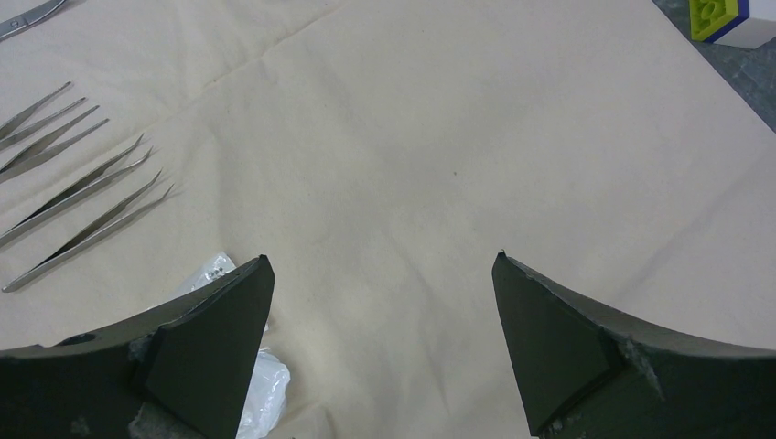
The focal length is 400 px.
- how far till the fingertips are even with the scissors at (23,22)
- 8.1 in ahead.
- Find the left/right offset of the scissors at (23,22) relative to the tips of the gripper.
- Looks like 10.2 in to the left.
